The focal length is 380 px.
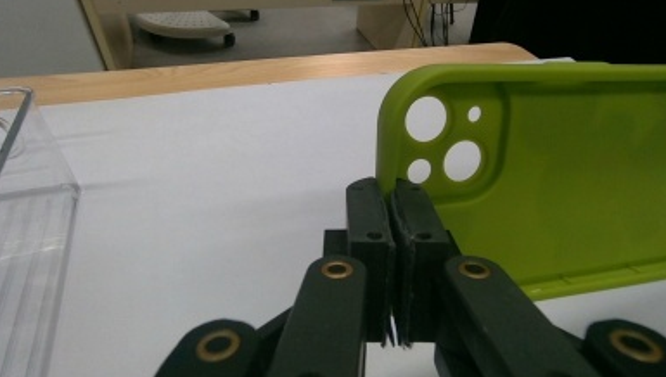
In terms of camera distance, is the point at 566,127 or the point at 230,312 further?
the point at 230,312

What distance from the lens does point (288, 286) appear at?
22.0 centimetres

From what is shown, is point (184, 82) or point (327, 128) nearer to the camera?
point (327, 128)

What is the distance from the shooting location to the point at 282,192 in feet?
0.90

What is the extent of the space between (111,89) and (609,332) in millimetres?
448

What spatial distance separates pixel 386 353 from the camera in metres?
0.20

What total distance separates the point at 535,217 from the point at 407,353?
10.7 cm

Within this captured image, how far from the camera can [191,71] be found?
1.404 ft

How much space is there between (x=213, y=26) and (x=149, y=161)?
1626 mm

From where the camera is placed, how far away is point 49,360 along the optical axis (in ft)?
0.60

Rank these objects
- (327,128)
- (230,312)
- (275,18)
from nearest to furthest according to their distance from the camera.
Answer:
(230,312), (327,128), (275,18)

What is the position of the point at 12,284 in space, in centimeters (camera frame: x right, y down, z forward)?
(-17.4, 5.2, 20.8)

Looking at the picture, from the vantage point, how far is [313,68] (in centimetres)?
44.7

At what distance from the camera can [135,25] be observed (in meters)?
1.81

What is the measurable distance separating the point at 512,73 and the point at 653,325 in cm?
22.2

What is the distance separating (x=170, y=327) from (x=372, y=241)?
0.17m

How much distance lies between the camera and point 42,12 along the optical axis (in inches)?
43.81

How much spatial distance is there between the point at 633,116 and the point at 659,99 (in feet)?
0.04

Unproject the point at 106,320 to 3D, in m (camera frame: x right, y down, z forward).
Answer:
(-0.118, 0.069, 0.198)

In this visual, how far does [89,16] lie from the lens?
117.5cm

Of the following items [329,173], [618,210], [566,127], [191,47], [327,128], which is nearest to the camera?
[566,127]

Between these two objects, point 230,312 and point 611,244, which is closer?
point 611,244

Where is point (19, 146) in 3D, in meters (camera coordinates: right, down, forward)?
(-0.192, -0.026, 0.234)
